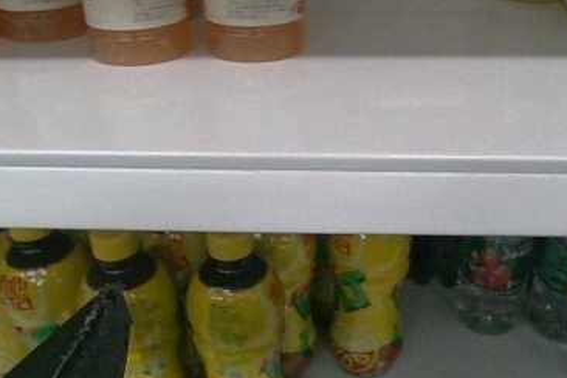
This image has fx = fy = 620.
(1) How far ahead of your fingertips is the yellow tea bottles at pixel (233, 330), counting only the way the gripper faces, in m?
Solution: approx. 0.221m
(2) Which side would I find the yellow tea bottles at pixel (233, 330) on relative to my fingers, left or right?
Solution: left
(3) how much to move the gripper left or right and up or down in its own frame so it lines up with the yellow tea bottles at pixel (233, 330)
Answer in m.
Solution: left 0.065m, then down 0.222m
